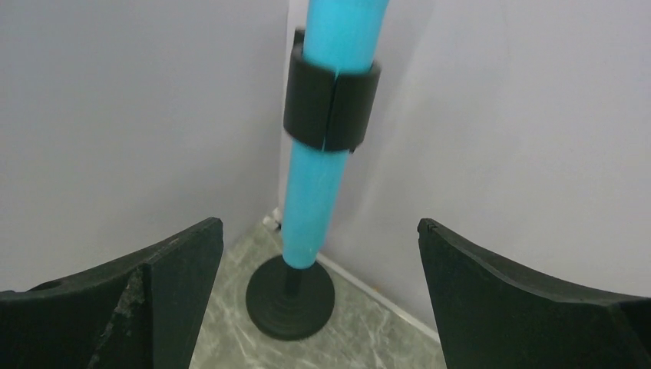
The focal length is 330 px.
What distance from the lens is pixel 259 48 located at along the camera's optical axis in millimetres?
303

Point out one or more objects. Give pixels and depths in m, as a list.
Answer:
- clip (330,104): 0.155 m
- blue microphone (322,153): 0.174 m

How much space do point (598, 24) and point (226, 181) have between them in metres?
0.340

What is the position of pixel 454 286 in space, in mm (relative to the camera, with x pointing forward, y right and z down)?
(105, 39, 32)

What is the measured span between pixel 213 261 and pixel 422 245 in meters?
0.088

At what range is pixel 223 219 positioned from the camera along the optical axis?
40.7 cm

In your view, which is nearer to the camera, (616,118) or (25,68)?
(25,68)

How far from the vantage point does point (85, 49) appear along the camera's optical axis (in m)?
0.187

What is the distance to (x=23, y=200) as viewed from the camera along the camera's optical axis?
201 mm

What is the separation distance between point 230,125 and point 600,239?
0.335 m

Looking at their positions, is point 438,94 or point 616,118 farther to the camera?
point 438,94

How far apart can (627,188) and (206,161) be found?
1.126 ft

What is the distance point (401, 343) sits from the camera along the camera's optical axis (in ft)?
1.321

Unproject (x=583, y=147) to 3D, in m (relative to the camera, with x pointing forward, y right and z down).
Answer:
(0.232, 0.177, -0.025)

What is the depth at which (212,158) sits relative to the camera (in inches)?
13.03

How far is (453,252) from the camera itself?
0.105 meters

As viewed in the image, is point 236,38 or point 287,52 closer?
point 236,38

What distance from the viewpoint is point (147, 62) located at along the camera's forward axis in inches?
8.71
